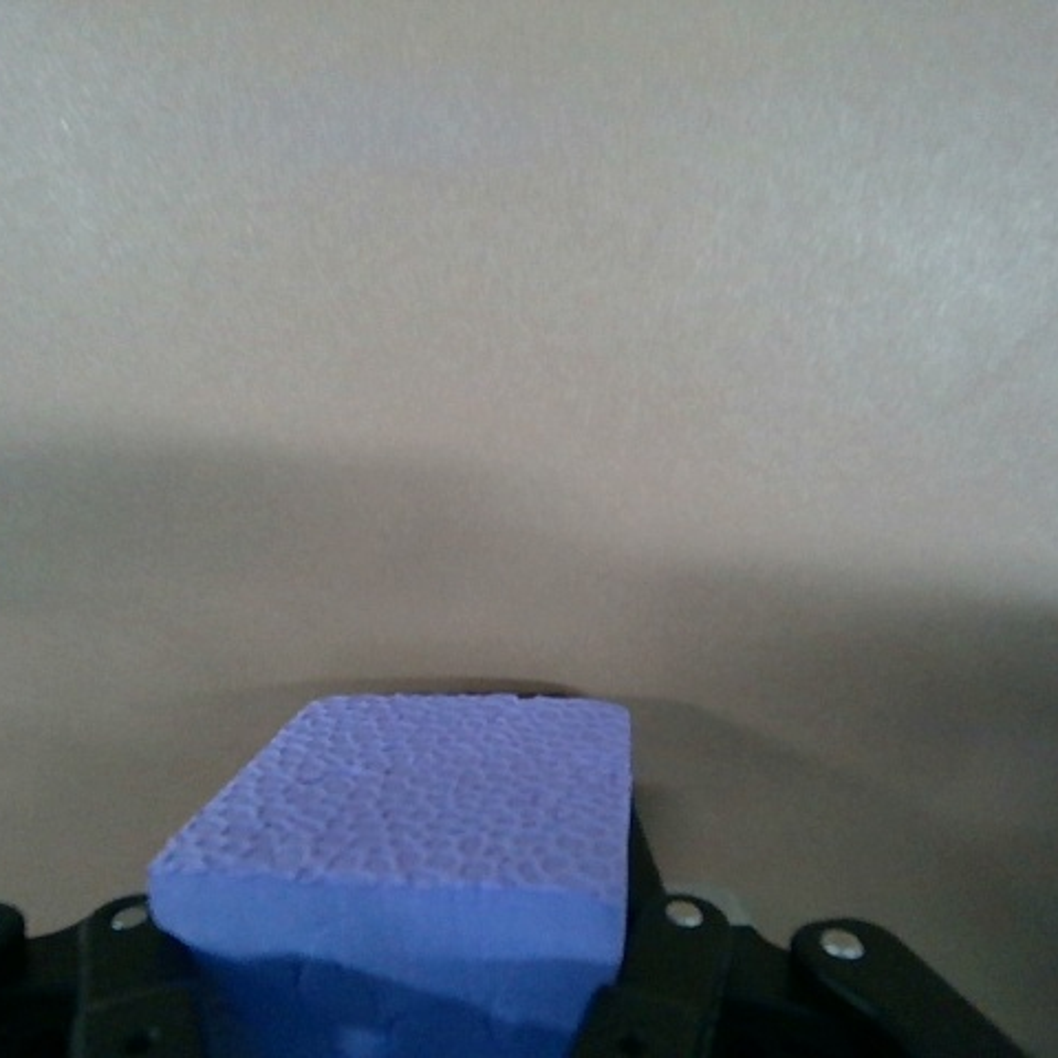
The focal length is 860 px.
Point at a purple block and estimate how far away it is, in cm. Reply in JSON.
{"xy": [404, 882], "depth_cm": 9.6}
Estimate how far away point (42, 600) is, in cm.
16.8
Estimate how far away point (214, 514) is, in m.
0.164
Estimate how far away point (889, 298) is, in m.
0.155
